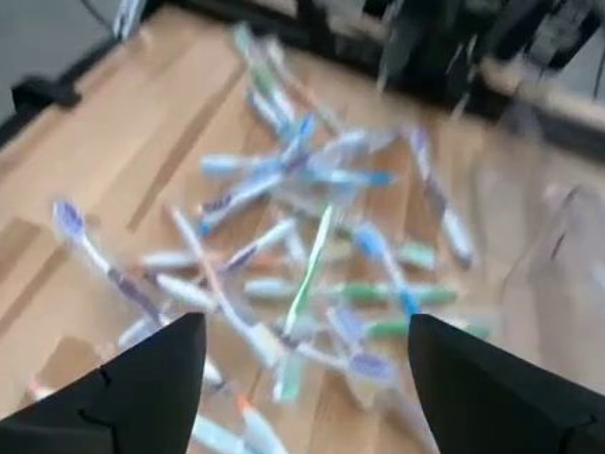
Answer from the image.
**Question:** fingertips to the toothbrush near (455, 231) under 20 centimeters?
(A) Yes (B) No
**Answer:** B

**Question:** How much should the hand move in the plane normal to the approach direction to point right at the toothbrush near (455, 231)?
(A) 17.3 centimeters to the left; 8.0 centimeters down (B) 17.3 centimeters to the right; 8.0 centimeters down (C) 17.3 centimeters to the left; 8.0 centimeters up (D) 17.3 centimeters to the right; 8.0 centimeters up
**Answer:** B

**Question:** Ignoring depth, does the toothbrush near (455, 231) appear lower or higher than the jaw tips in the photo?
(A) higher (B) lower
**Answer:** A

